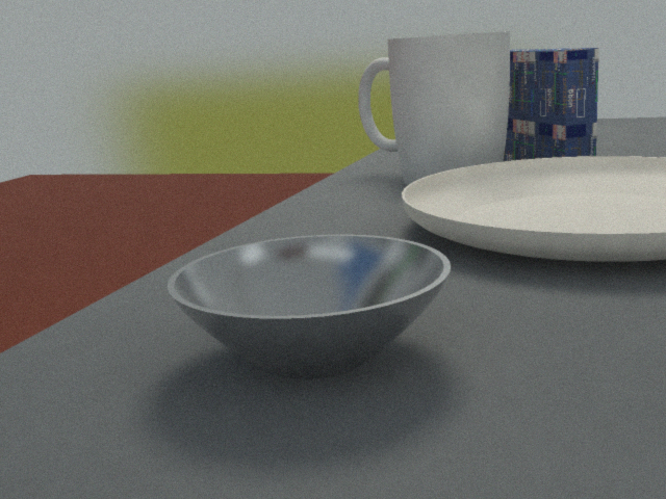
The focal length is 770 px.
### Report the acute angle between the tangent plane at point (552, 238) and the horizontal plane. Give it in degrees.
83

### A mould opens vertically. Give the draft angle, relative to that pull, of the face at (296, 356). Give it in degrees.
44

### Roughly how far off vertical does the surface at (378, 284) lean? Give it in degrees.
43

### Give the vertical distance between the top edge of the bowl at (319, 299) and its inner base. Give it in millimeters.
31

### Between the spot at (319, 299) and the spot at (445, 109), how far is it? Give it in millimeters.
284

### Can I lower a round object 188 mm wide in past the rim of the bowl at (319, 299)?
No

